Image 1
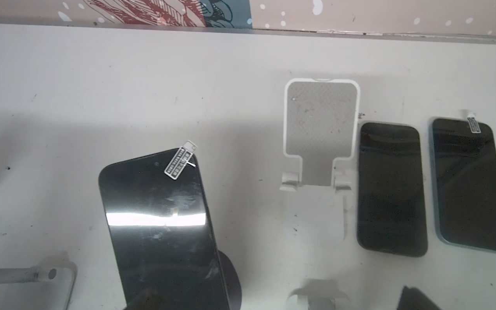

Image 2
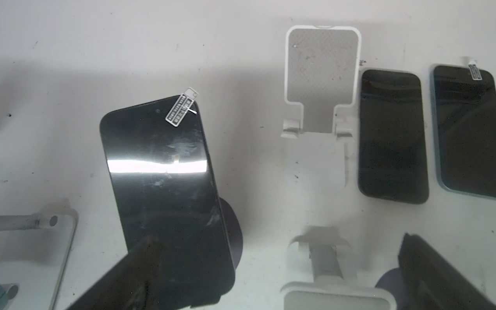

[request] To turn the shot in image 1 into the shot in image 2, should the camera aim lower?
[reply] Yes
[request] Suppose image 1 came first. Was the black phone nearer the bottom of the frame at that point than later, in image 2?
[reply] Yes
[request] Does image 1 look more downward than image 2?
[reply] No
